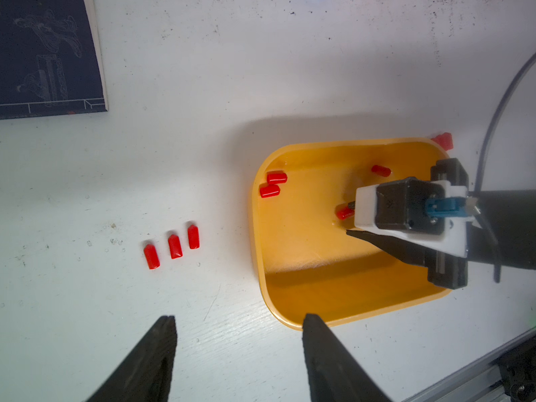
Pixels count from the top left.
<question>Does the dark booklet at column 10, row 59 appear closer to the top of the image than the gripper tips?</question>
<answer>yes</answer>
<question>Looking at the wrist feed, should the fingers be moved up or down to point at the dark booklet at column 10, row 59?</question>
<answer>up</answer>
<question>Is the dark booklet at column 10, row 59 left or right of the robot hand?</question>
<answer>left</answer>
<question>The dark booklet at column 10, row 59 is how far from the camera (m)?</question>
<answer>0.212</answer>
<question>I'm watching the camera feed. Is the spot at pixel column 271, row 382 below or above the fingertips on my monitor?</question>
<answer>below</answer>
